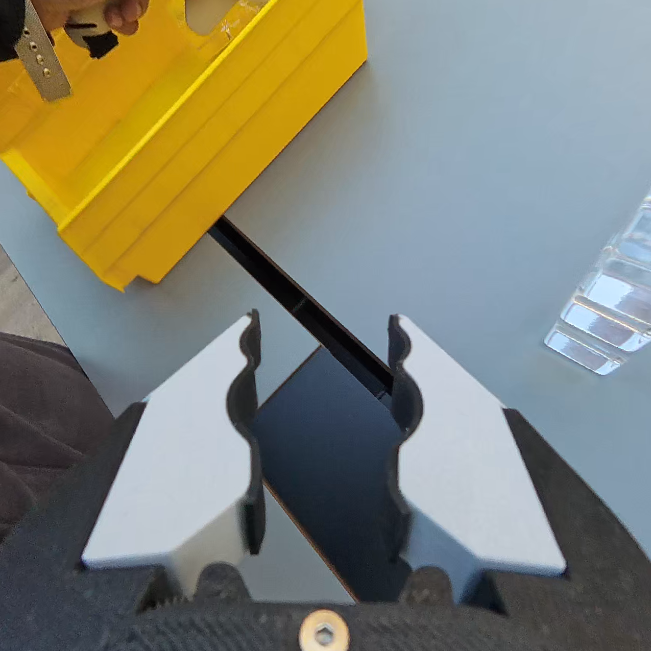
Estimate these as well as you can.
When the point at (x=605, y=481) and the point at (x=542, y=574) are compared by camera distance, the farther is the point at (x=605, y=481).
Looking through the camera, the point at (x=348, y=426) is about 27 cm away.
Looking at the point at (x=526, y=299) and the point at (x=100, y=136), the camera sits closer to the point at (x=526, y=299).
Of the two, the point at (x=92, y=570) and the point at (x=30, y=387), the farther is the point at (x=30, y=387).
